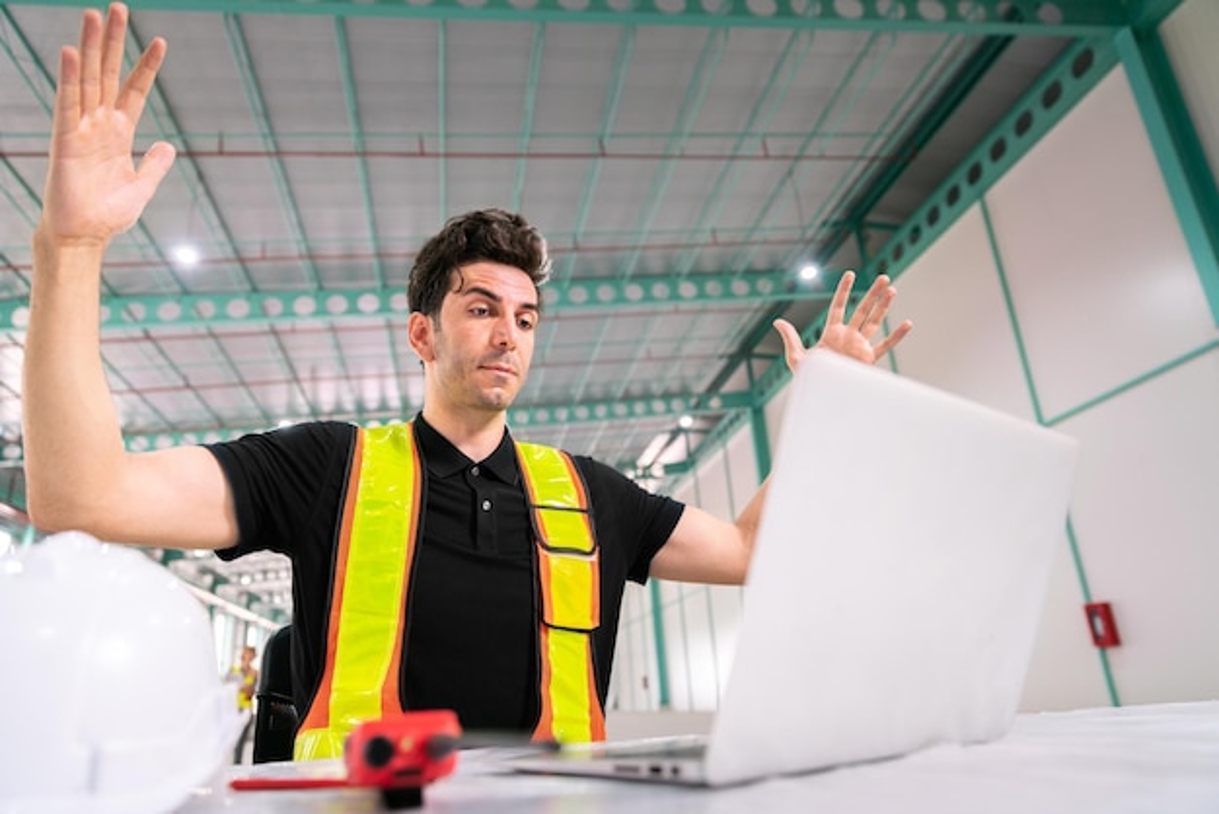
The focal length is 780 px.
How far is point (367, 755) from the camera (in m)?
0.669
